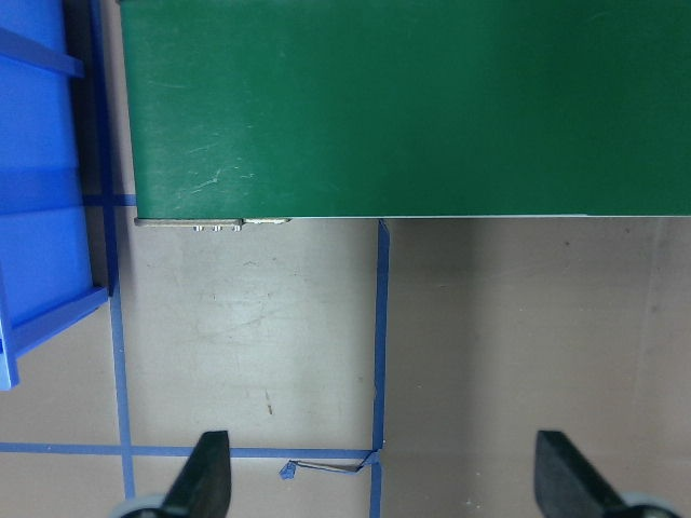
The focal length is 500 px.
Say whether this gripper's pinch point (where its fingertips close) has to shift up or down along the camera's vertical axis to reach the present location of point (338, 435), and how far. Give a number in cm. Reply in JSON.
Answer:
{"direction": "down", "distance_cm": 10.7}

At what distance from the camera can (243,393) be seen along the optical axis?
0.465 meters

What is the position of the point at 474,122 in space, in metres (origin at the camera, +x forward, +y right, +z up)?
(0.351, 0.088, 0.097)

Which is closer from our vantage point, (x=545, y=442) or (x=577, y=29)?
(x=545, y=442)

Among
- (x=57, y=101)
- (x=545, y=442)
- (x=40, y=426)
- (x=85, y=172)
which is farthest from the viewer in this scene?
(x=40, y=426)

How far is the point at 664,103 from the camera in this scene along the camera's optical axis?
1.141 feet

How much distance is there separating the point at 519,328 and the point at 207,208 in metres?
0.289

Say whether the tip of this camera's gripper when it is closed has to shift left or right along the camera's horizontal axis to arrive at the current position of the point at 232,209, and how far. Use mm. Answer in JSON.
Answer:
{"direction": "left", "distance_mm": 96}

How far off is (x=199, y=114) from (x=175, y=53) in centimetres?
4.3

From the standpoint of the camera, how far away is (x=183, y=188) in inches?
14.16

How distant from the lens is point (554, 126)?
1.154 ft

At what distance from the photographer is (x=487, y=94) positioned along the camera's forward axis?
348mm

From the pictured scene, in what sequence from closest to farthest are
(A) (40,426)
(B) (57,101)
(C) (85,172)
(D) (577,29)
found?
(D) (577,29)
(B) (57,101)
(C) (85,172)
(A) (40,426)

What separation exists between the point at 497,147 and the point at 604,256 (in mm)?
164

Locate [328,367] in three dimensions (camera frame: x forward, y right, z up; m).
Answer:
(0.460, -0.018, -0.098)

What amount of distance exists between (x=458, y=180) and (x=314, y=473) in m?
0.309

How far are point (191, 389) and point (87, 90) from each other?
0.900 ft

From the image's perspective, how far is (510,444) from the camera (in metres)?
0.473

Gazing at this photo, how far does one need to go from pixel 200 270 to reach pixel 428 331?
0.691 feet

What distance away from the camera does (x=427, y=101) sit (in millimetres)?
349

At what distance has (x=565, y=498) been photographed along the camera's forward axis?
0.125 metres

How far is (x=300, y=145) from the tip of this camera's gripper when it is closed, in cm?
24.4

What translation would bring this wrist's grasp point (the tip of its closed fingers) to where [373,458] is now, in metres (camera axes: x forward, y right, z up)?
(0.316, 0.011, -0.130)

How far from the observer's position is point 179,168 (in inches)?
14.07

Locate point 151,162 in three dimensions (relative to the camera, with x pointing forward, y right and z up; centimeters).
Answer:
(35.7, -14.0, 7.0)

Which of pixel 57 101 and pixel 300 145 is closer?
pixel 300 145

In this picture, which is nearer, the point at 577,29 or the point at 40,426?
the point at 577,29
